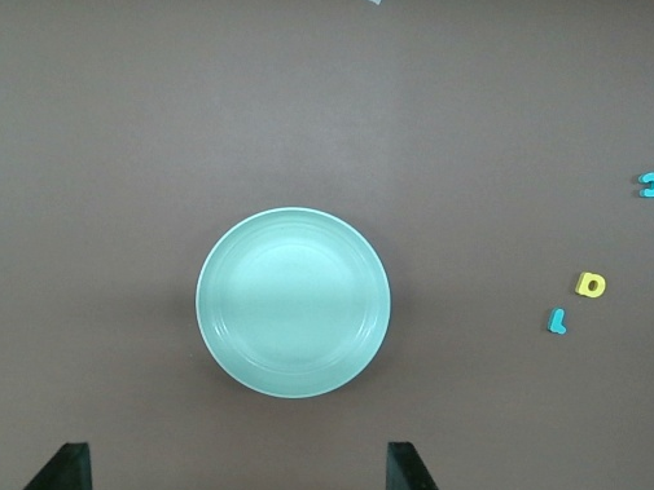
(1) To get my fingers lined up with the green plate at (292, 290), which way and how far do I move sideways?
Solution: right by 3.1 cm
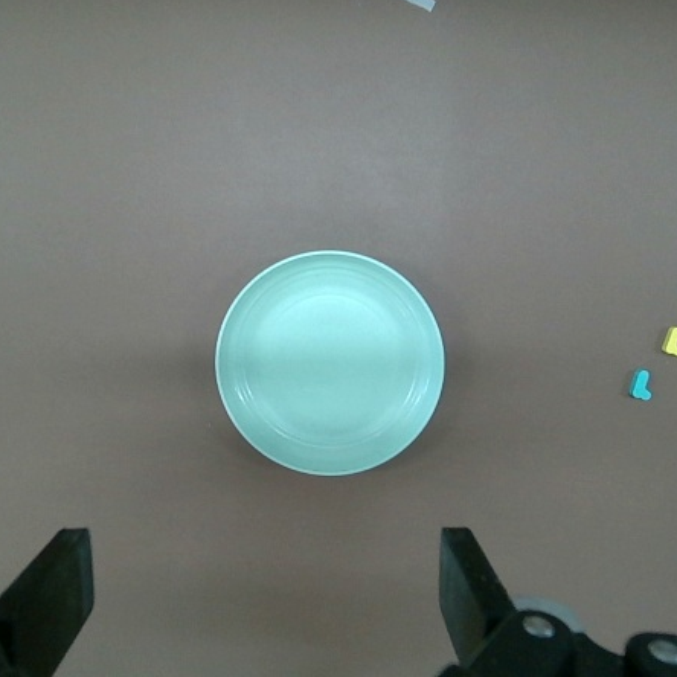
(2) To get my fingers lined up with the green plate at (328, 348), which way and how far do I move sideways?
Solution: right by 3.1 cm
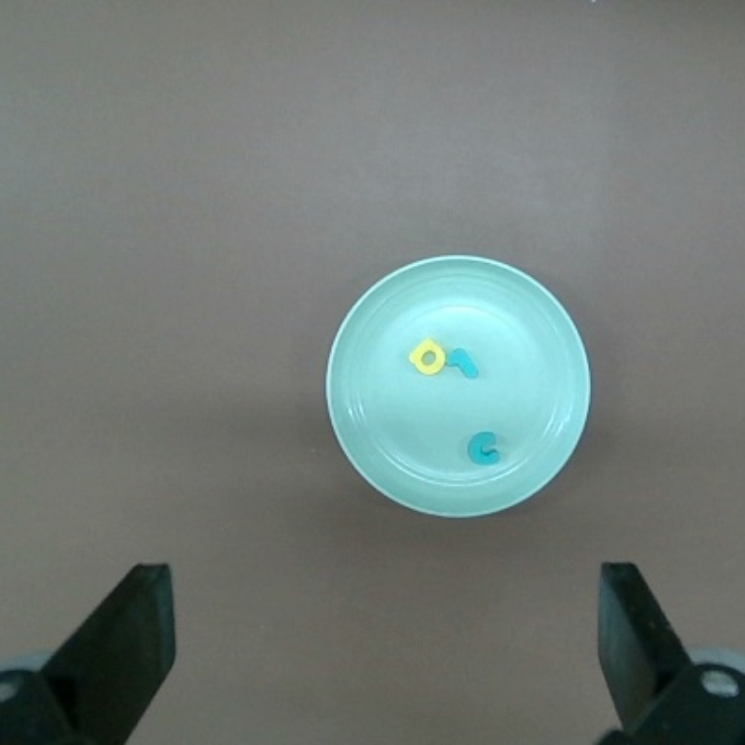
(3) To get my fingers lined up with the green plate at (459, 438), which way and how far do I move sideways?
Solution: right by 2.9 cm
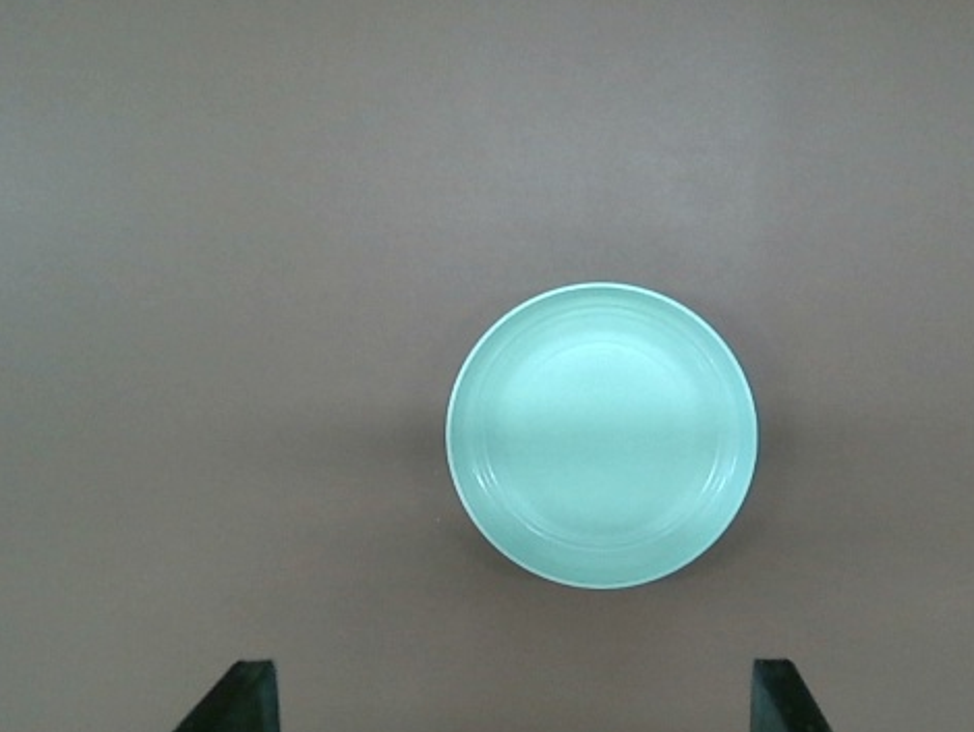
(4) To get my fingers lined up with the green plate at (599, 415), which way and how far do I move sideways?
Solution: right by 3.1 cm
